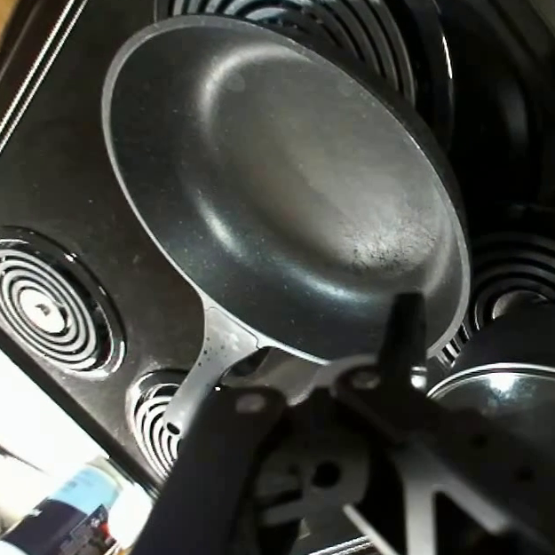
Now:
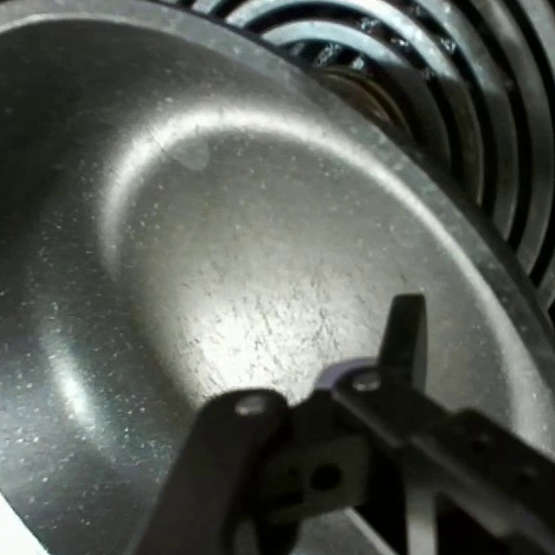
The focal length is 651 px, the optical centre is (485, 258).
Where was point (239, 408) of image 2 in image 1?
on the gripper
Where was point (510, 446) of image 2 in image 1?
on the gripper
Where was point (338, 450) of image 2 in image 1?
on the gripper
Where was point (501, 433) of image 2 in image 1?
on the gripper
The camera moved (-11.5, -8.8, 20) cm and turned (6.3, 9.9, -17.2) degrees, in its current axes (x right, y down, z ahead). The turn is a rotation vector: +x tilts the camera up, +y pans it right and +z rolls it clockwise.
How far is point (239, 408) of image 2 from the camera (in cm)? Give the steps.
In image 1: it moves with the camera, so can't triangulate
Depth ≈ 10.5 cm
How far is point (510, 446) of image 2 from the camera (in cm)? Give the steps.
In image 1: it moves with the camera, so can't triangulate
Depth ≈ 9.1 cm
